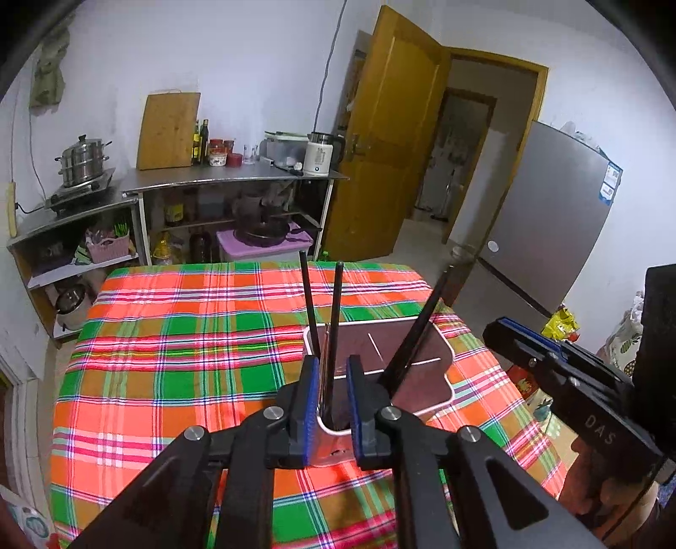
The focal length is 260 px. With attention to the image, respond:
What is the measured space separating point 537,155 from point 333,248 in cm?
141.6

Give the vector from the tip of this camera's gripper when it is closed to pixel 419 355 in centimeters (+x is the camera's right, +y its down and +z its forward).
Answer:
(9.6, 3.4, 15.1)

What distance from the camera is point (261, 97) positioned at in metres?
1.17

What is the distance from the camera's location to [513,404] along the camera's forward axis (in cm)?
35.3

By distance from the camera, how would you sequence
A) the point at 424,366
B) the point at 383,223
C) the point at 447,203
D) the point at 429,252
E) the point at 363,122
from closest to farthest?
the point at 424,366
the point at 363,122
the point at 383,223
the point at 429,252
the point at 447,203

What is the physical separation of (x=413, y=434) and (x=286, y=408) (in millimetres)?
42

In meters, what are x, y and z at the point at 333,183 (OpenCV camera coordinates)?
(-0.010, -0.679, 1.482)

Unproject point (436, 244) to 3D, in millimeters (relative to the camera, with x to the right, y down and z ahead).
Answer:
(1217, -612, 2910)

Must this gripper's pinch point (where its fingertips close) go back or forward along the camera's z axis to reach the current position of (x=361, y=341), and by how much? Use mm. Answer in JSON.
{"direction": "forward", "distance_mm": 134}

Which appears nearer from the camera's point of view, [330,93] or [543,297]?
[543,297]

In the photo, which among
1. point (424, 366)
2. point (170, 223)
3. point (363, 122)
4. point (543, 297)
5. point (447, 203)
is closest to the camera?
point (424, 366)

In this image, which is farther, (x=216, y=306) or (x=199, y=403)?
(x=216, y=306)

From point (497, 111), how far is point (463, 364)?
119.56 inches

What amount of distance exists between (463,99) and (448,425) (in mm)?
3702

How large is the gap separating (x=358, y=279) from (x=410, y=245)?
228.5 centimetres

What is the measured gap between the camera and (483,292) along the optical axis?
1145mm

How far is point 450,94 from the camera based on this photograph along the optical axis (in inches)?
91.96

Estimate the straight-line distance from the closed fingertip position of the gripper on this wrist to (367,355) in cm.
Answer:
14.5

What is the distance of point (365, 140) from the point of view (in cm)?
140.6

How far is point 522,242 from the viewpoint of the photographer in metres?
0.93

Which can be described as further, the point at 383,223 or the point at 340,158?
the point at 383,223

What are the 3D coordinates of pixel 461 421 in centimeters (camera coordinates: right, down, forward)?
(18.9, 18.9, 32.5)

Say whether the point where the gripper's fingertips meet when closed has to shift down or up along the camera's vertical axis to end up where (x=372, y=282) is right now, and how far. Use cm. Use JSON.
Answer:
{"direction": "up", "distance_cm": 6.3}

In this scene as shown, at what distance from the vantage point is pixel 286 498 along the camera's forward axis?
0.692 feet

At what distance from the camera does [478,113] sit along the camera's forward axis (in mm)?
2313

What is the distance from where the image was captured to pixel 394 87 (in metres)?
1.23

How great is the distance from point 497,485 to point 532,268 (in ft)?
4.03
